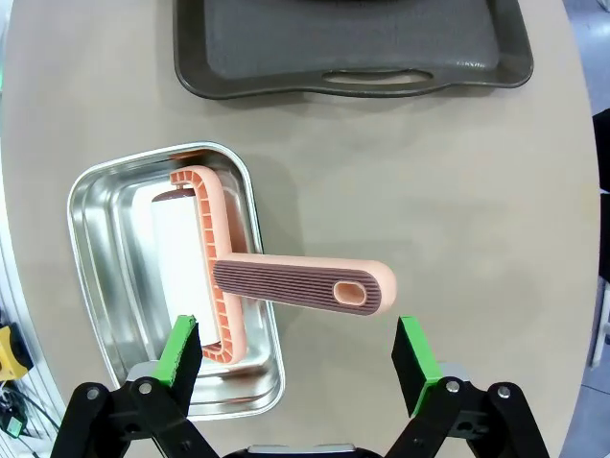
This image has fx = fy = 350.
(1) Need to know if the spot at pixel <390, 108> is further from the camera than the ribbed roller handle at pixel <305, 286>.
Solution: yes
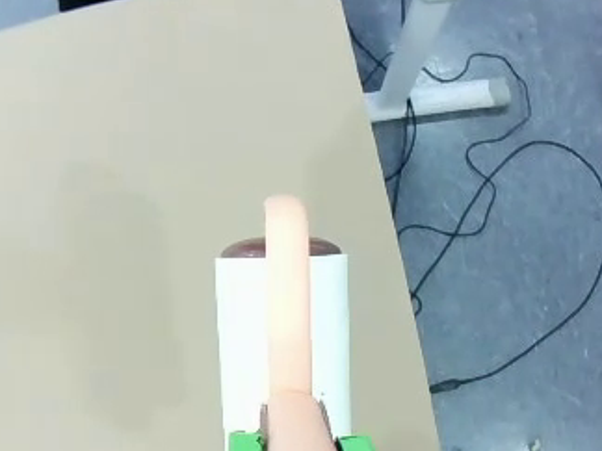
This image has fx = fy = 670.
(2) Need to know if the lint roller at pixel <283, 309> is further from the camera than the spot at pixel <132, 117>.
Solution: no
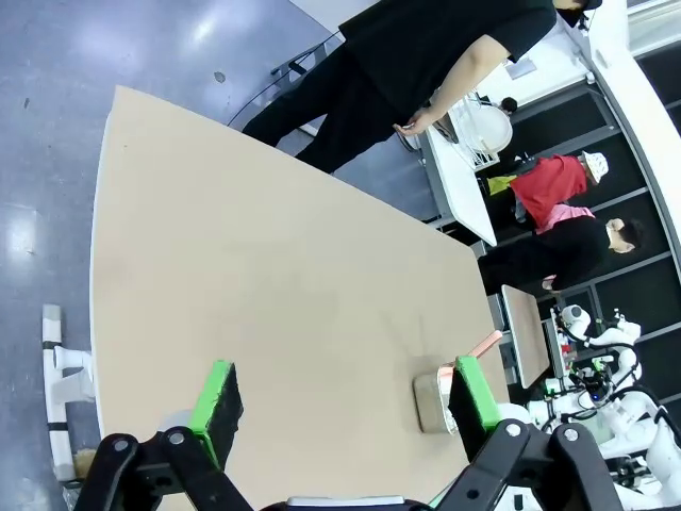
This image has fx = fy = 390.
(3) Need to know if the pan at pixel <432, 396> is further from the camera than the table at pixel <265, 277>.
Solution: yes
